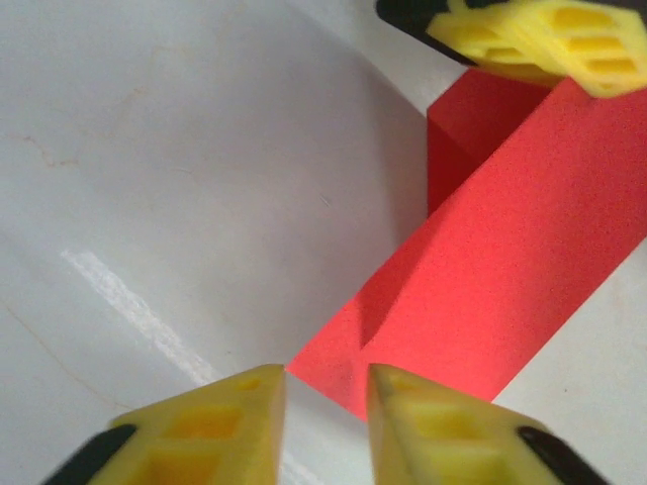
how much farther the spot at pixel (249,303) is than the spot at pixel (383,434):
3.1 inches.
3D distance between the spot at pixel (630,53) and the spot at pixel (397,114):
3.8 inches.
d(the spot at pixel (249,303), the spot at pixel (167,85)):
3.5 inches.
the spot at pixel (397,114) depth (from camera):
6.2 inches.
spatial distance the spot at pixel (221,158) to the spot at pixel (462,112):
3.8 inches.
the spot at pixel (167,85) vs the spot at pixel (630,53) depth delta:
3.5 inches.
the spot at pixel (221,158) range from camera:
6.0 inches.
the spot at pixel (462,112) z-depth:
6.1 inches.
